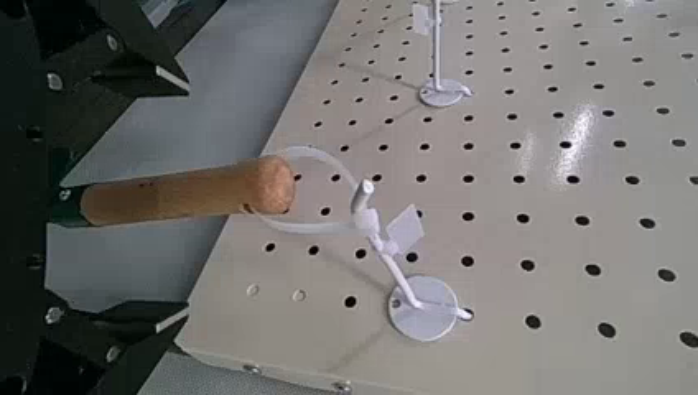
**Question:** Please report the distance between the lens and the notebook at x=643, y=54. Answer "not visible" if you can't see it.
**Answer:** not visible

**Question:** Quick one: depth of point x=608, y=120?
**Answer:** 23 centimetres

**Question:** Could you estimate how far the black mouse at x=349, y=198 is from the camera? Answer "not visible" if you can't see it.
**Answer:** not visible

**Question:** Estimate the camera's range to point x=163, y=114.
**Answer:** 41 centimetres

